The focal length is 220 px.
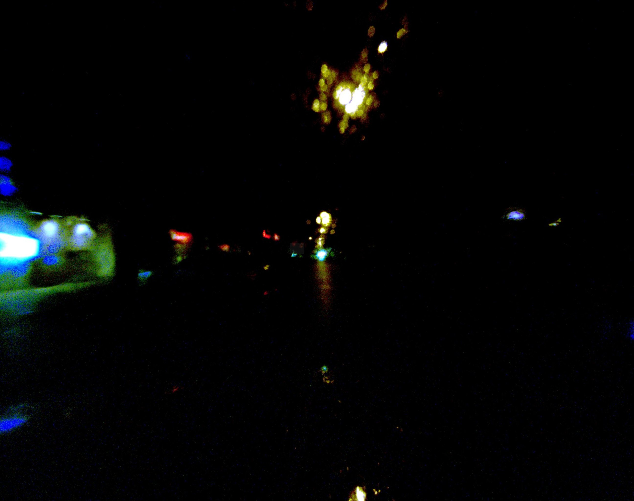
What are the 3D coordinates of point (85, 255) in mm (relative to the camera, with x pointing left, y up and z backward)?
(10622, -107, -10160)

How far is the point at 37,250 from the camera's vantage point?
847cm

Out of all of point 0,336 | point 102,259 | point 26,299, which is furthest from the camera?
point 102,259

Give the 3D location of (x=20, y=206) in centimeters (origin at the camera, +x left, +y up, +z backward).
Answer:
(1065, 167, -796)

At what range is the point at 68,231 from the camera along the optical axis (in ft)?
30.8

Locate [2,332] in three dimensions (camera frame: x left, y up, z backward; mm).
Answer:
(6293, -1582, -4436)

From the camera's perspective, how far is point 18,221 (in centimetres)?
820

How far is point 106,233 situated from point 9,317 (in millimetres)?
6423

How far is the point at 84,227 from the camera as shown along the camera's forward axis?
1003 cm

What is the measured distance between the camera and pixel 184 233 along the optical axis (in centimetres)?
1771

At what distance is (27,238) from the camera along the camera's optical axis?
331 inches

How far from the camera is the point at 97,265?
10.6 m

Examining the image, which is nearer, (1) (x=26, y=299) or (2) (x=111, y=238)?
(1) (x=26, y=299)

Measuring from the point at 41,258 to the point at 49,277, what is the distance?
0.79m

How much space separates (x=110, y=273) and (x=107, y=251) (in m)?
1.05

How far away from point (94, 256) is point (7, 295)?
311 cm

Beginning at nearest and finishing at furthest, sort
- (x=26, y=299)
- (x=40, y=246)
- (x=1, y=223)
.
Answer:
(x=26, y=299) < (x=1, y=223) < (x=40, y=246)

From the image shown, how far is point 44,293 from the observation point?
8139 mm

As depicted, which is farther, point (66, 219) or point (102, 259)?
point (102, 259)

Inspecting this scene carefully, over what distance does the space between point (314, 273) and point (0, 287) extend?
1441 centimetres

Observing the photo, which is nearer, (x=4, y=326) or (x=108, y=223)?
(x=4, y=326)

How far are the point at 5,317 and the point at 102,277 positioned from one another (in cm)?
603

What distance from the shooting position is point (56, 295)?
786 centimetres
